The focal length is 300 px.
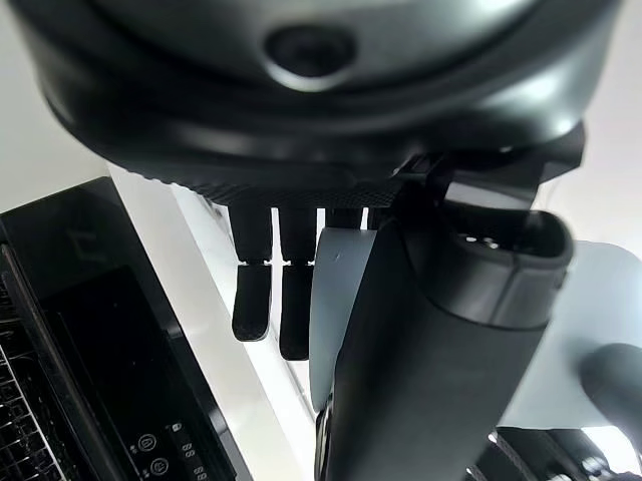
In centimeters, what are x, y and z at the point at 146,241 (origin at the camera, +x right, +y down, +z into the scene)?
(-17.2, -1.0, 28.0)

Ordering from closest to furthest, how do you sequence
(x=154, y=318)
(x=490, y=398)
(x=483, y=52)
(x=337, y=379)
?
(x=483, y=52)
(x=490, y=398)
(x=337, y=379)
(x=154, y=318)

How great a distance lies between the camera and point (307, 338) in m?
0.135

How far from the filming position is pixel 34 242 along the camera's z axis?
29.2 centimetres

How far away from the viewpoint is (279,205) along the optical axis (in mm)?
98

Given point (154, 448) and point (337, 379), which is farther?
point (154, 448)

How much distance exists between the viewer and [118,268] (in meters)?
0.298

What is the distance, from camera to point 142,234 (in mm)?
279

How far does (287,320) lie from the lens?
0.139m

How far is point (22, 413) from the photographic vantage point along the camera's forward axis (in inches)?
11.95

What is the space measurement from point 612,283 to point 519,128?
83 mm

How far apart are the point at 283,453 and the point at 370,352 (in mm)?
291

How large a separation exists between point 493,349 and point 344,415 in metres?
0.047

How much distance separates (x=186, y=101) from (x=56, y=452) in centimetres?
43.1

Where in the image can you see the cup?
(345, 302)

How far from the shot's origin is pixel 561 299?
0.105m

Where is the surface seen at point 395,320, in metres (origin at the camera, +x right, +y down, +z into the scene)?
(0.014, 0.016, 0.072)
